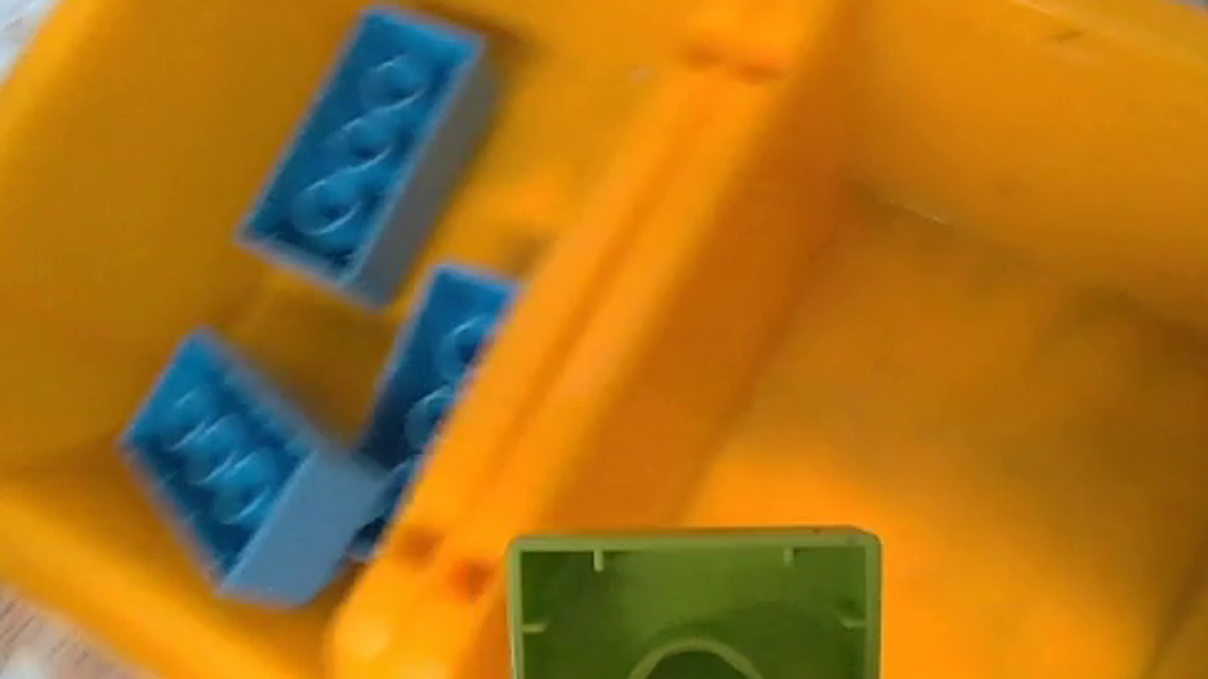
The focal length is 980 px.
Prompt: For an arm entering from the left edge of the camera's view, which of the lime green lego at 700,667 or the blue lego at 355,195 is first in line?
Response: the blue lego

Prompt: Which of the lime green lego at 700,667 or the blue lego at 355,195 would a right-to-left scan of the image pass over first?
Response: the lime green lego

